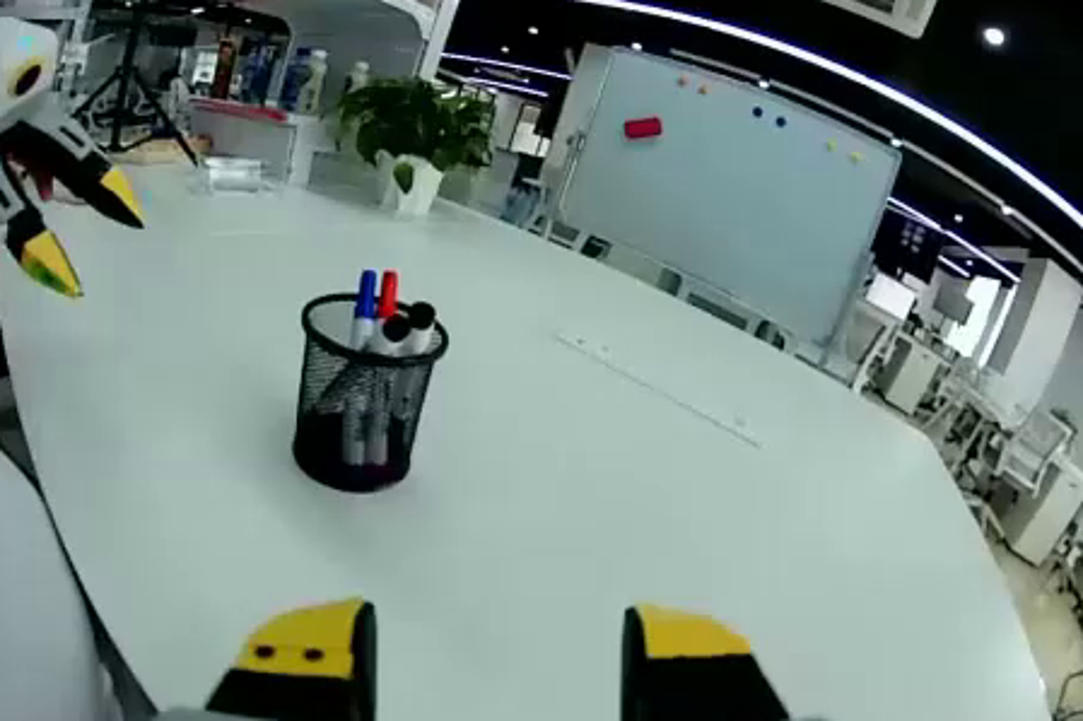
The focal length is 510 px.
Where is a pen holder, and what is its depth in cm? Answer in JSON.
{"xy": [360, 399], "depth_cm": 26.8}
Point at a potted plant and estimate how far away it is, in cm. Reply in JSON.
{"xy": [418, 129], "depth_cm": 93.8}
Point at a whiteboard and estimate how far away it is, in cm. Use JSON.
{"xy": [756, 194], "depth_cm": 119.8}
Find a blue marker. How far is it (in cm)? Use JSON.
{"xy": [365, 314], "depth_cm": 30.8}
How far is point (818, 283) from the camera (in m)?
1.160
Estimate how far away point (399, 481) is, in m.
0.316
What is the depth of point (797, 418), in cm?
66.6
